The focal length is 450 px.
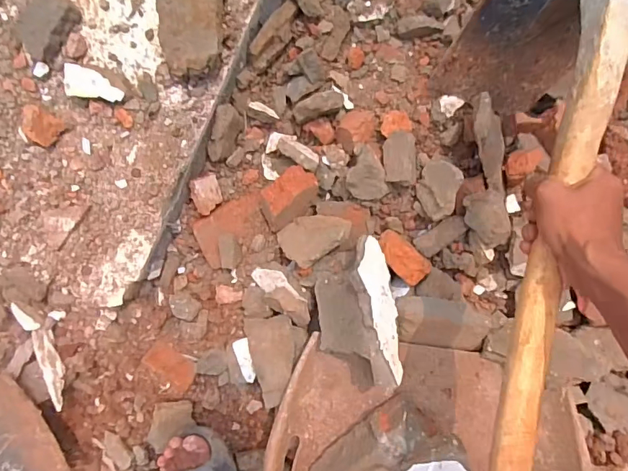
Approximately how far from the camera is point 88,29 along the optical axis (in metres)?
0.59

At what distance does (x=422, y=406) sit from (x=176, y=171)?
479 mm

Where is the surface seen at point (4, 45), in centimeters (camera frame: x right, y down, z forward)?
(-40.9, -25.1, 60.2)

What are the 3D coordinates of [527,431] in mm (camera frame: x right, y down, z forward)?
(184, 169, 393)

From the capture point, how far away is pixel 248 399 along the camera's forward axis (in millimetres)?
711

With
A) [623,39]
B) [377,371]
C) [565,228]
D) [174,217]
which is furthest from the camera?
[174,217]

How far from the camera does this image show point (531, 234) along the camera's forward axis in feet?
1.42

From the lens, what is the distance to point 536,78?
63.5 centimetres

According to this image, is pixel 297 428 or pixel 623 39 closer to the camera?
pixel 623 39

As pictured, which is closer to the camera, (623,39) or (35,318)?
(623,39)

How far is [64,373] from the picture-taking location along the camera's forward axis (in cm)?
63.5

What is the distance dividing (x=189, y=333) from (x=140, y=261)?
0.496 ft

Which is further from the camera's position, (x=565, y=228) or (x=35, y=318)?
(x=35, y=318)

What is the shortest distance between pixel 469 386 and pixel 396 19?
21.73 inches

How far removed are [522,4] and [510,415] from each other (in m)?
0.46

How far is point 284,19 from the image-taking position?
0.63 m

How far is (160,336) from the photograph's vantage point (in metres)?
0.69

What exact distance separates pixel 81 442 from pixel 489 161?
725 mm

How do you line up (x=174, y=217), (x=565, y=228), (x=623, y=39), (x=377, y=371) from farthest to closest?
1. (x=174, y=217)
2. (x=377, y=371)
3. (x=623, y=39)
4. (x=565, y=228)

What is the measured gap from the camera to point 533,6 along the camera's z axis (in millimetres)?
538

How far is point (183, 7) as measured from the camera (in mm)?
546

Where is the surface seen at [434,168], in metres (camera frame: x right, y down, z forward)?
(0.169, -0.093, 0.638)

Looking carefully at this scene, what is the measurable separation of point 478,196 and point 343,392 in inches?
13.43
